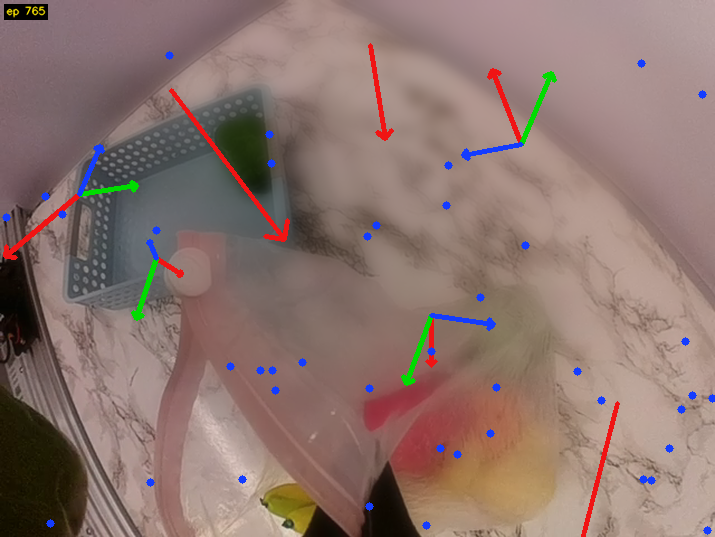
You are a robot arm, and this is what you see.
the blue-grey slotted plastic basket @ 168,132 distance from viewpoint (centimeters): 43.8
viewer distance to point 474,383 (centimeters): 33.8
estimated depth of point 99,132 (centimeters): 58.3
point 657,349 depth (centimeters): 31.7
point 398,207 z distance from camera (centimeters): 42.1
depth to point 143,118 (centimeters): 56.2
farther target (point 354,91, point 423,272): point 354,91
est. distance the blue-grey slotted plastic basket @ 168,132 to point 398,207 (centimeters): 30.6
